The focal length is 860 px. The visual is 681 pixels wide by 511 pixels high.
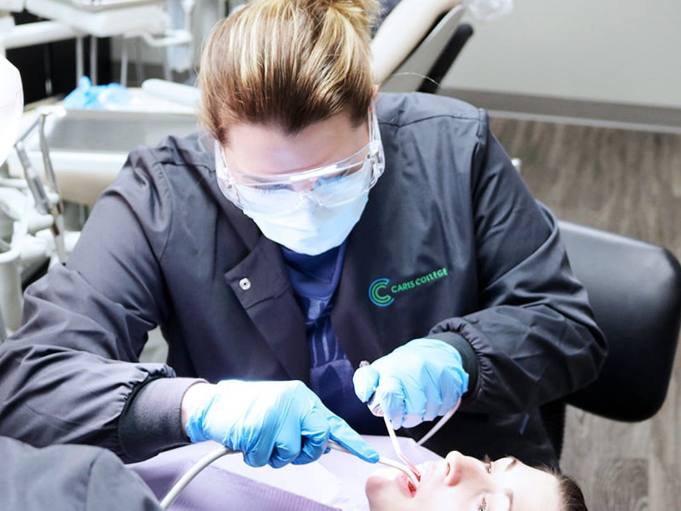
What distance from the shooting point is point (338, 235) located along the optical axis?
4.12 ft

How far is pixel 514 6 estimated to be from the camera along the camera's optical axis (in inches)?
174

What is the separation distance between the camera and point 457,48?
213cm

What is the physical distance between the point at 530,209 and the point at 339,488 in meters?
0.52

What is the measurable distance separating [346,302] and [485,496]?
0.34 m

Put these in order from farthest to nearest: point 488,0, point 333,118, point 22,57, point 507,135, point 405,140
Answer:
point 507,135 > point 22,57 > point 488,0 > point 405,140 > point 333,118

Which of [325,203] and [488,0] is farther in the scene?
[488,0]

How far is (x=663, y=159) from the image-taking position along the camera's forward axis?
420 cm

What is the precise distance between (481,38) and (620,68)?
74 centimetres

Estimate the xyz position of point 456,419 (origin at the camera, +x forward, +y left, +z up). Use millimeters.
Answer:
(1380, -187, -264)

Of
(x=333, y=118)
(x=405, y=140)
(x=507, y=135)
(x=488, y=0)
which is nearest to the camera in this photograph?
(x=333, y=118)

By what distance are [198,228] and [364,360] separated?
321mm

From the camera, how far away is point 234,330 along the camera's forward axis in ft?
4.24

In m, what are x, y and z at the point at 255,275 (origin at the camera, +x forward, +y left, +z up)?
(1.27, 0.12, -0.03)

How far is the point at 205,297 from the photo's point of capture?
4.16 ft

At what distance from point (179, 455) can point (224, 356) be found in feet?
0.60

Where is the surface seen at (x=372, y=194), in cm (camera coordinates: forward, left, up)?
(131, -5, 9)

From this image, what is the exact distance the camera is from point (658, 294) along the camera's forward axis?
4.65 feet

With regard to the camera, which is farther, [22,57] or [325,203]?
[22,57]

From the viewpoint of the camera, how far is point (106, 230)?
48.6 inches

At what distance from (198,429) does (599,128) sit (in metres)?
3.99

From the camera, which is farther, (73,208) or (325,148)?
(73,208)

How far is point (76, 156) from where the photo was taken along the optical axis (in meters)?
1.68
